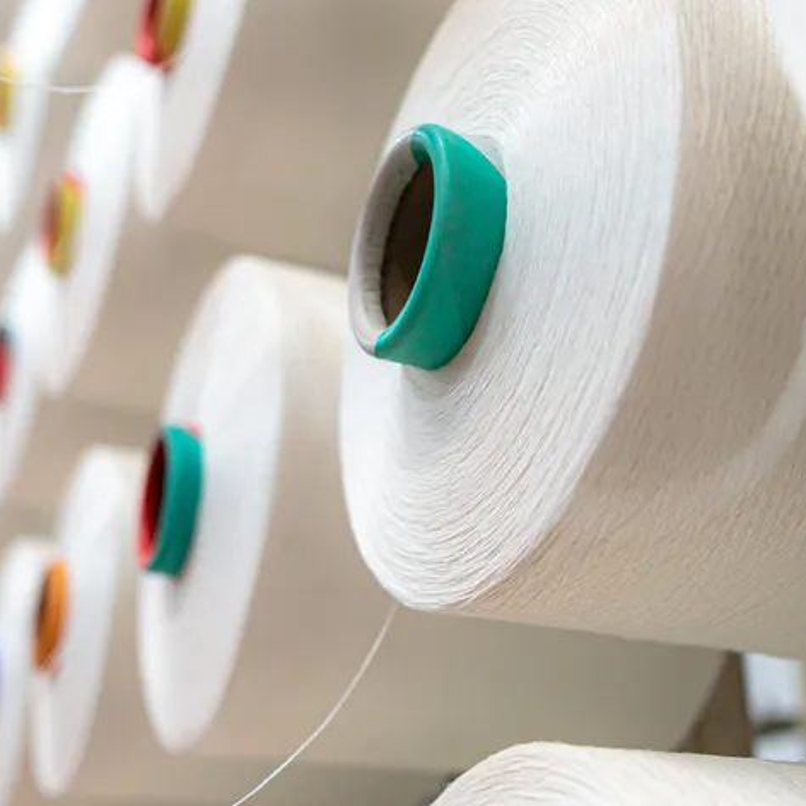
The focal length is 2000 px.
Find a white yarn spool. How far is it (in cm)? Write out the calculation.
Location: (320, 591)
Edge pixels: (168, 414), (668, 747)
Apparent size = sqrt((668 - 168)**2 + (747 - 414)**2) = 601 px
Physical size ~ 21.6 cm
Distance = focal length * physical size / apparent size = 2000 * 21.6 / 601 = 71.9 cm
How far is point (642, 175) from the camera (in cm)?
49.8
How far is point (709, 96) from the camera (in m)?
0.493
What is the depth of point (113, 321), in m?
0.955
